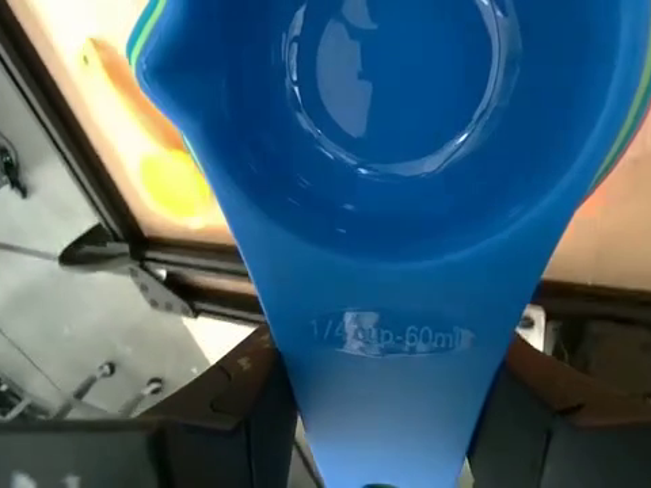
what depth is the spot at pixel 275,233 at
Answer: The camera's distance to the spot at pixel 275,233 comes out to 7 centimetres.
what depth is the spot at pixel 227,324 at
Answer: The camera's distance to the spot at pixel 227,324 comes out to 40 centimetres.
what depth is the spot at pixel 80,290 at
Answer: The camera's distance to the spot at pixel 80,290 comes out to 271 centimetres.
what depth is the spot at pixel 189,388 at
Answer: The camera's distance to the spot at pixel 189,388 comes out to 6 centimetres.
